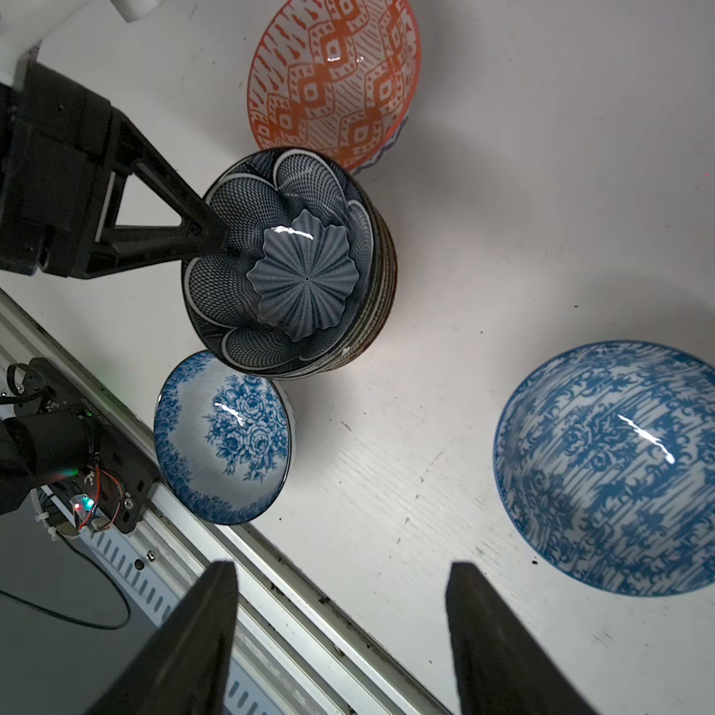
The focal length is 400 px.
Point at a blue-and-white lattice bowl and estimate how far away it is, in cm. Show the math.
Pixel: (224, 435)
Endpoints: (156, 412), (286, 473)
Size in pixels = sqrt((286 - 156)^2 + (473 - 412)^2) = 144 px
Actual size: about 11.0 cm
Distance from the camera = focal length * actual size / size in pixels = 400 * 11.0 / 144 = 30.6 cm
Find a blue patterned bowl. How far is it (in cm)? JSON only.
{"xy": [637, 463], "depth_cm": 23.1}
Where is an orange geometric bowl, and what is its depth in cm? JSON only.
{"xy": [336, 65], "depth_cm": 29.0}
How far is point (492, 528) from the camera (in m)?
0.271
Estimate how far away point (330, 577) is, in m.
0.315
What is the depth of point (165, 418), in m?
0.309
